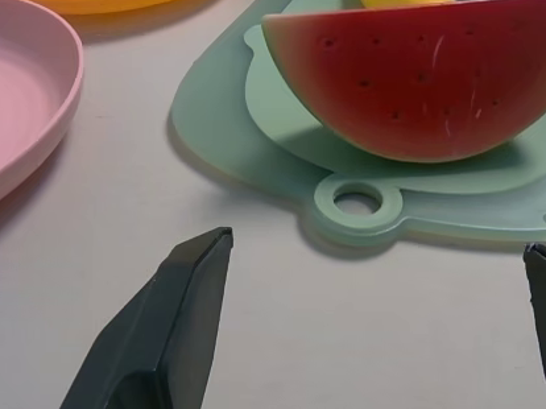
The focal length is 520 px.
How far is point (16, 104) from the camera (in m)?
0.240
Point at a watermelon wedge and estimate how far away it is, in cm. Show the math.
Location: (433, 81)
Edge pixels: (436, 5), (449, 160)
Span in pixels = sqrt((449 - 436)^2 + (160 - 5)^2) = 156 px
Real span: about 5.8 cm
Distance from the camera = focal length * real span / span in pixels = 520 * 5.8 / 156 = 19.3 cm
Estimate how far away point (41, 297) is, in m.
0.177
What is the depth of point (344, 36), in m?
0.185
